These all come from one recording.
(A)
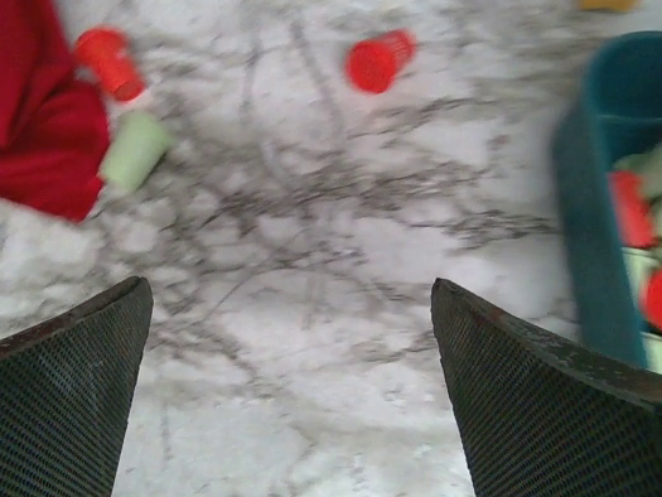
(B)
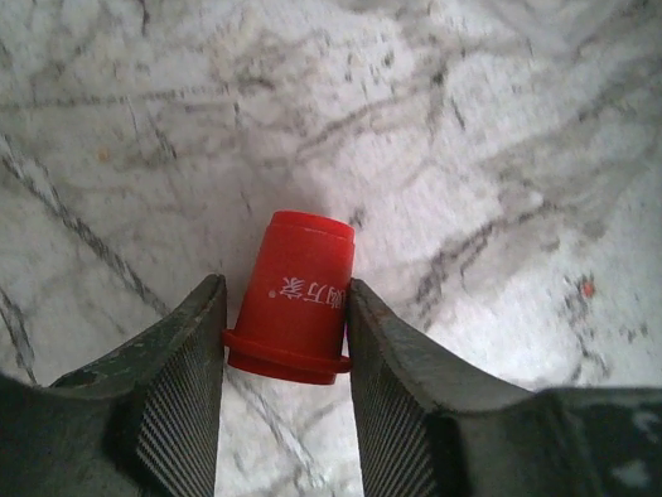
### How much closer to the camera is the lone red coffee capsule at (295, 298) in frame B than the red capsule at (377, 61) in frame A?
19.1 cm

